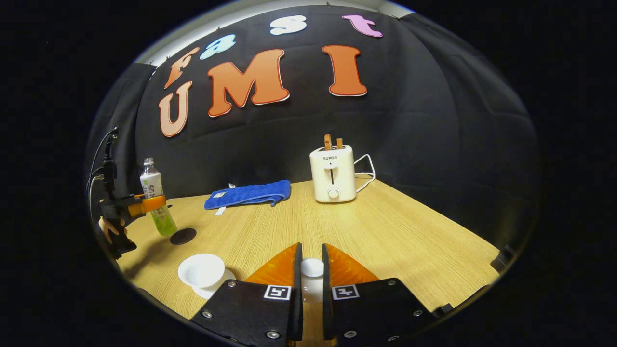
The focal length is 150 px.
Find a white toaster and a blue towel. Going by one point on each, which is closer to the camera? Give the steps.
White toaster: pixel (333, 170), depth ~ 41.2 cm
Blue towel: pixel (273, 192), depth ~ 53.5 cm
Comparison: 41.2 < 53.5
Closer to the camera: white toaster
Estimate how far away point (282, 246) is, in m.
0.271
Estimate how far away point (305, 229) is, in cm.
32.6
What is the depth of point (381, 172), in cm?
67.9
